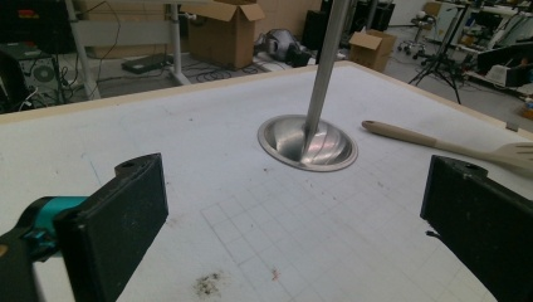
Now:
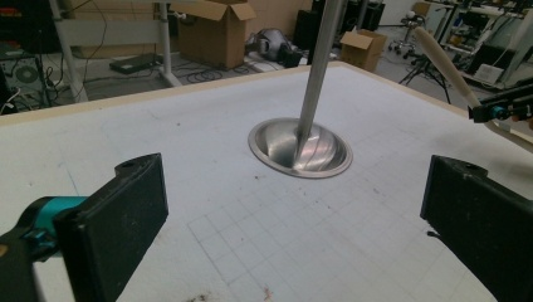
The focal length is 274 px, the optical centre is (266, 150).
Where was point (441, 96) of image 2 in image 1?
[451, 96]
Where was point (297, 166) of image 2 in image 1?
[304, 160]
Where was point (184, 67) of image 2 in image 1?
[193, 67]
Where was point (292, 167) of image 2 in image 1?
[299, 161]
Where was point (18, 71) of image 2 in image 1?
[35, 70]
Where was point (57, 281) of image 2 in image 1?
hidden
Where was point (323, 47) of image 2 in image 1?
[330, 45]
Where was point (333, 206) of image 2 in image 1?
[339, 198]
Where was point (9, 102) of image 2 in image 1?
[27, 100]
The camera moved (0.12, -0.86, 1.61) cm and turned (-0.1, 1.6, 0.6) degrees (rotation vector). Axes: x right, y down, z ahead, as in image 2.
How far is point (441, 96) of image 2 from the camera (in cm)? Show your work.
In image 1: (451, 96)
Lens distortion: small
With the camera's turn undone = (451, 96) rotated by (0.1, -1.6, -0.6) degrees = (440, 95)
Parallax in x = 440 - 441 = -1 px, too small to triangulate
Depth ≈ 253.3 cm
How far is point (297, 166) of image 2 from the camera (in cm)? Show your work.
In image 1: (304, 160)
Lens distortion: small
With the camera's turn undone = (304, 160) rotated by (0.1, -1.6, -0.6) degrees = (296, 159)
Parallax in y = 159 - 166 = -7 px, too small to triangulate
Depth ≈ 34.7 cm
